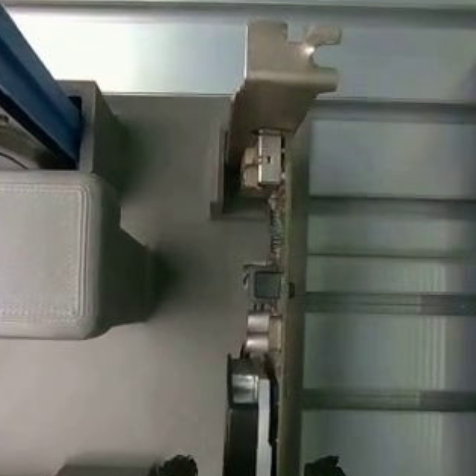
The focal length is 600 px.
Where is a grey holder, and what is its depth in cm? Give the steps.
Location: (38, 260)
Endpoints: (43, 173), (43, 337)
Span in pixels = 337 − 173 = 164 px
Actual span ≈ 2.8 cm
Depth = focal length × actual span / span in pixels = 600 × 2.8 / 164 = 10.2 cm
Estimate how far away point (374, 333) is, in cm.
24.4
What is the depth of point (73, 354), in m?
0.237
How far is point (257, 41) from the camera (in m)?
0.119
